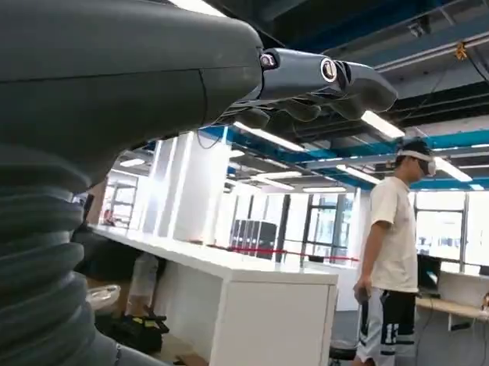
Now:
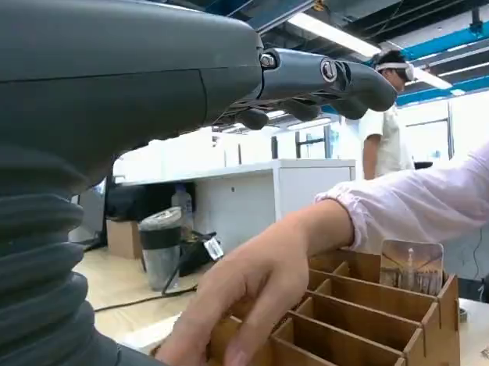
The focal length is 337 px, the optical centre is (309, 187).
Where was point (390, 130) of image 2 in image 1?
[400, 221]
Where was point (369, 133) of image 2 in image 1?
[379, 218]
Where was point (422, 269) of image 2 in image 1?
out of view
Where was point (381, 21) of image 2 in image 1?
[409, 108]
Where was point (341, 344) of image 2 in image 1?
out of view
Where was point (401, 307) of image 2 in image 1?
out of view
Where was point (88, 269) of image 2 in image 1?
hidden
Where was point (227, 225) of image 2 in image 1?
[186, 307]
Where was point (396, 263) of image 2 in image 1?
out of view
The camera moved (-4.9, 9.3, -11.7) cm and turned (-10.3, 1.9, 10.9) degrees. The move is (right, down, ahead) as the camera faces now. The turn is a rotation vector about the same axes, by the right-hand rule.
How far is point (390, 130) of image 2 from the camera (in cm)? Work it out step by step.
In image 1: (400, 221)
Lens distortion: small
With the camera's turn undone = (400, 221) rotated by (10.3, -1.9, -10.9) degrees = (387, 144)
Parallax in y = 144 - 130 = 14 px
Pixels from centre = 144 - 187 = -43 px
Depth = (focal length * move down - pixels from centre * move ahead) / parallax = (337 * 9.3 - (-43) * (-11.7)) / 14 = (3134.1 - 503.1) / 14 = 2631 / 14 = 187.9 cm
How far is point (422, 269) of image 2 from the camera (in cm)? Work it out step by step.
In image 1: out of view, so can't triangulate
Depth ≈ 26.9 cm
